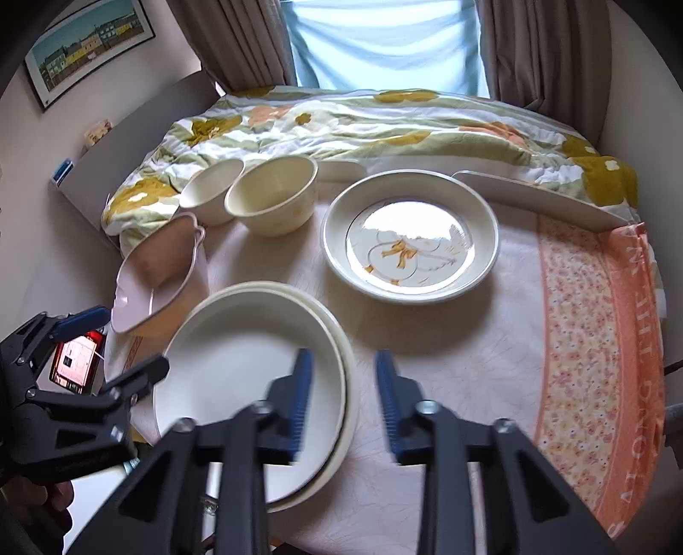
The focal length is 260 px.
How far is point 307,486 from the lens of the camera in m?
0.13

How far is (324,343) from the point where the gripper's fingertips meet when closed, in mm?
55

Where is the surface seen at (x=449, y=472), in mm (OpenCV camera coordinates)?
(26, 45, 49)

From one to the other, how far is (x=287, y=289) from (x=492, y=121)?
0.91 meters

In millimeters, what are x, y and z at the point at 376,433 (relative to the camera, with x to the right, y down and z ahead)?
(26, 108, 176)

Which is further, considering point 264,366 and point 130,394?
point 264,366

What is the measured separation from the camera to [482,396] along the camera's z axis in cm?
17.2

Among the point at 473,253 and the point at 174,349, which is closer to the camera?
the point at 174,349

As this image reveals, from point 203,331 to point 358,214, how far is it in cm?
20.3

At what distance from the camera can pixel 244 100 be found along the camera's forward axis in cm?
107.2

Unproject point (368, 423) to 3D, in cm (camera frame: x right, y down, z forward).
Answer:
(2.0, 10.2, 18.1)

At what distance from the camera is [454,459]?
5.3 cm

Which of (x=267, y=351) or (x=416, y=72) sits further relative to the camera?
(x=416, y=72)

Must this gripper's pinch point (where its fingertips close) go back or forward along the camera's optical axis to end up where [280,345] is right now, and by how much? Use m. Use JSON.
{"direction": "forward", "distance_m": 0.078}

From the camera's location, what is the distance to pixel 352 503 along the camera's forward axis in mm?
148

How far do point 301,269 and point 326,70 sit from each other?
1485 mm

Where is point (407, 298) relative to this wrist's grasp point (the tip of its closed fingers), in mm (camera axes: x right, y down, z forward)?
(49, -30, 71)

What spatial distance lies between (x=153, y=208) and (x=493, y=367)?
880 mm

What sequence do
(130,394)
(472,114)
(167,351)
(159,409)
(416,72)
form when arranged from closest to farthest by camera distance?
1. (130,394)
2. (159,409)
3. (167,351)
4. (472,114)
5. (416,72)

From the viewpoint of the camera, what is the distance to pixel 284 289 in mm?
213

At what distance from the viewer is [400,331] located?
215 millimetres

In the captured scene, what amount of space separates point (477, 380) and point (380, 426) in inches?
3.31

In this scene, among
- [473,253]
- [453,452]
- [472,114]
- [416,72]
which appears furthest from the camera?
[416,72]

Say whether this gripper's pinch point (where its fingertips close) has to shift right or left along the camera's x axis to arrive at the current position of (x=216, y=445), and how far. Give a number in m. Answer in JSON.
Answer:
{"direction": "left", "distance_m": 0.040}

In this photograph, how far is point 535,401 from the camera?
0.16 m

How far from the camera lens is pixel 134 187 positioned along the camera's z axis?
720 millimetres

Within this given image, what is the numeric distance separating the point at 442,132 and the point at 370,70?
927 mm
